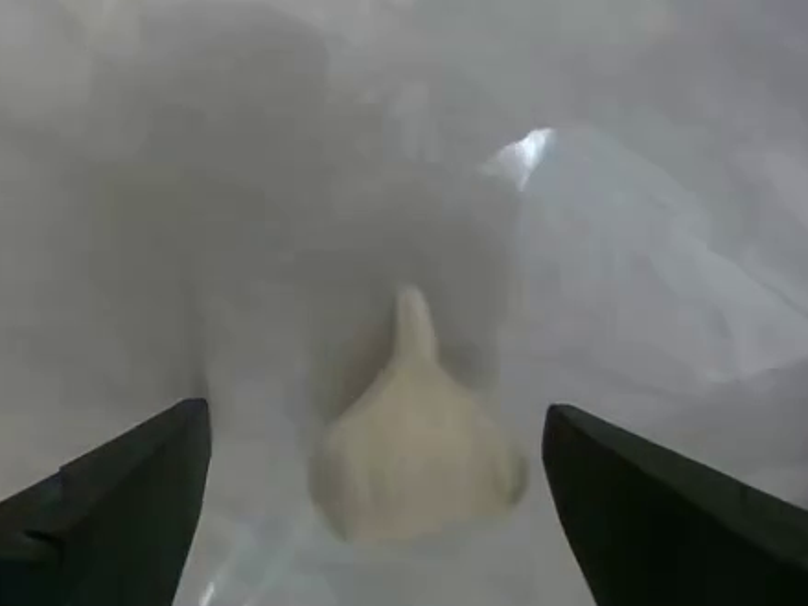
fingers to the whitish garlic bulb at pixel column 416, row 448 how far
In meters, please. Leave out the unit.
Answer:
0.015
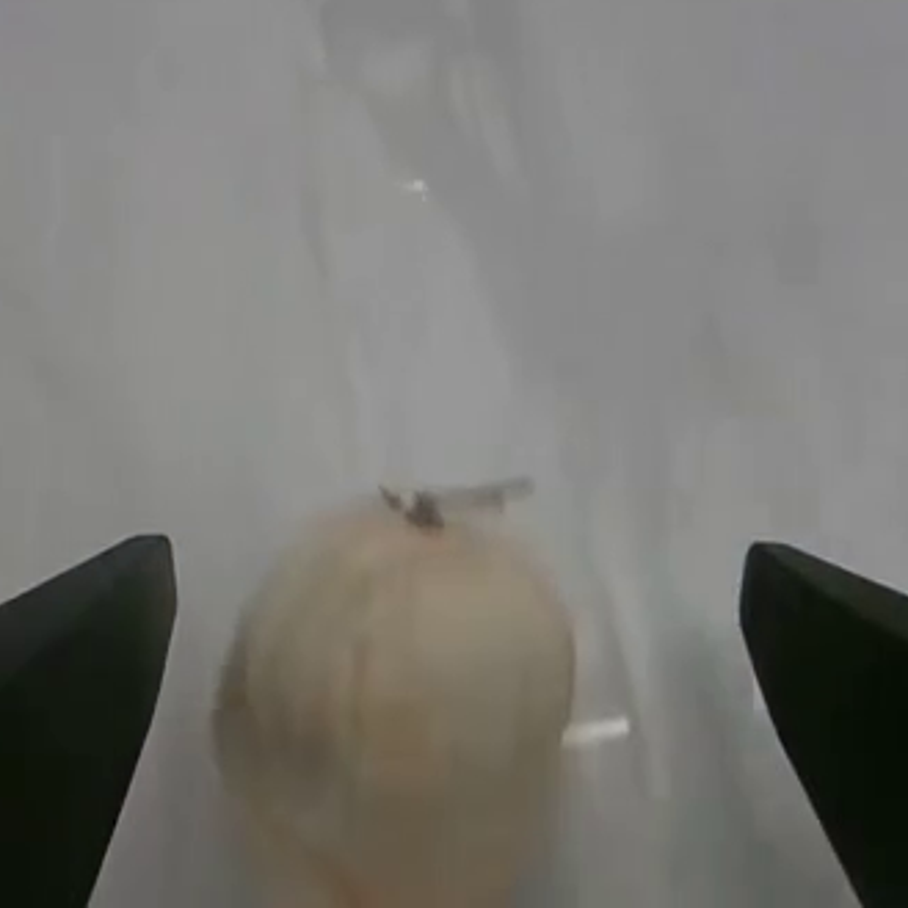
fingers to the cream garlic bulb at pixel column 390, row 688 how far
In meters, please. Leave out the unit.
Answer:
0.025
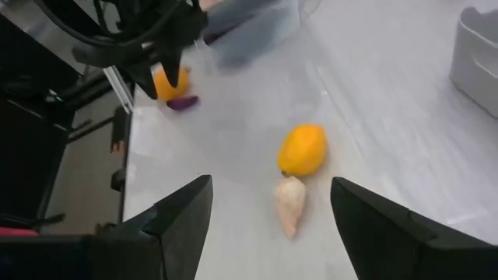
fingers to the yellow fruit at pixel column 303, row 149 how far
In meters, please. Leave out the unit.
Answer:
0.177
